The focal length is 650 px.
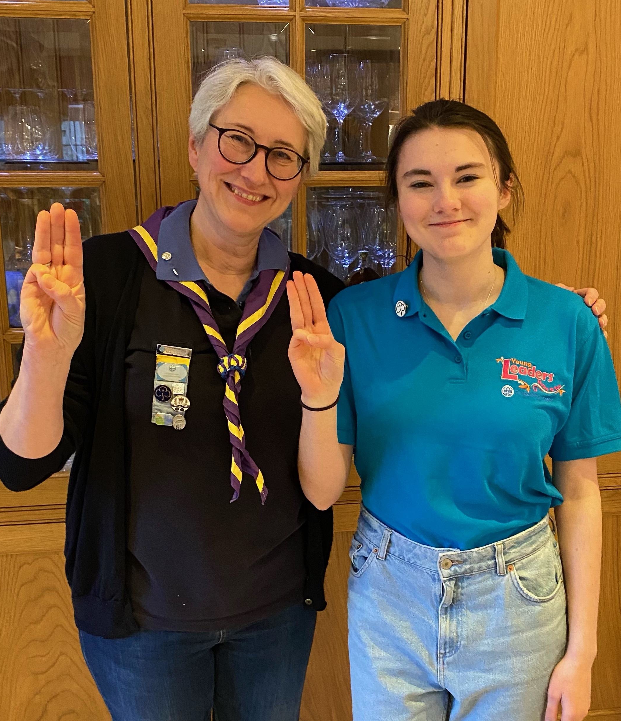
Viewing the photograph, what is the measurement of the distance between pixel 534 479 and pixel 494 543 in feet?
0.42

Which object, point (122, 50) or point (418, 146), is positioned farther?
point (122, 50)

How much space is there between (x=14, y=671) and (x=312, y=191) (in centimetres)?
139

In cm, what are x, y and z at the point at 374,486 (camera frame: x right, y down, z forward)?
(12, 23, 116)

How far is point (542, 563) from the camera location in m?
1.10

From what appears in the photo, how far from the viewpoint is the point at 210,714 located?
4.29ft

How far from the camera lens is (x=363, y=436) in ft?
3.78

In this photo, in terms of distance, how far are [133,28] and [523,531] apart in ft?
4.35

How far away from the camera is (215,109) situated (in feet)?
3.81

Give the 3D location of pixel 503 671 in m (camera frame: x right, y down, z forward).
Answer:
(0.32, 0.51, 1.06)

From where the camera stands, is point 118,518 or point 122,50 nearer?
point 118,518

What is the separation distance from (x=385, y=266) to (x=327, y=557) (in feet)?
2.51

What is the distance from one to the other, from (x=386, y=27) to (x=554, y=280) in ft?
2.45

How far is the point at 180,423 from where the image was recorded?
43.8 inches

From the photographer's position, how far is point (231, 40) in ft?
5.07

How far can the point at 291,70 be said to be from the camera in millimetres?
1161

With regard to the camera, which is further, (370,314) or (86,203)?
(86,203)

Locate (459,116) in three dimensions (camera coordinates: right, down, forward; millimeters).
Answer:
(258, -420, 1107)

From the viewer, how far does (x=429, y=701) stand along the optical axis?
110 cm

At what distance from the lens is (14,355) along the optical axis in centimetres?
157

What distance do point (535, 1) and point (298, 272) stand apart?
979 millimetres
